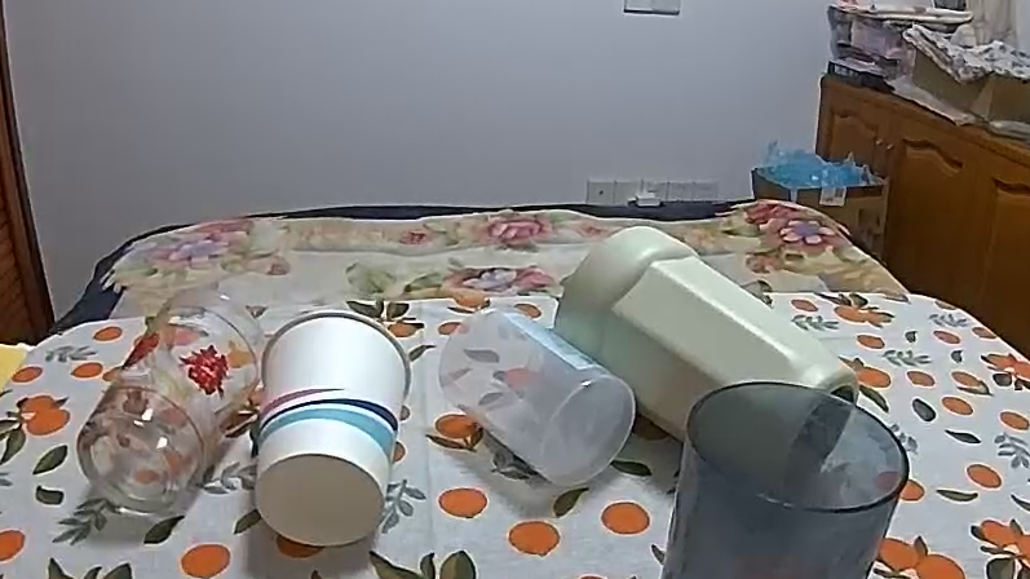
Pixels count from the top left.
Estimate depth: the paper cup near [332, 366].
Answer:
~324 mm.
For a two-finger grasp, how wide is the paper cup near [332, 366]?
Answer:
~55 mm.
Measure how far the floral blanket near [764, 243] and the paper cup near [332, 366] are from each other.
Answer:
~1271 mm.
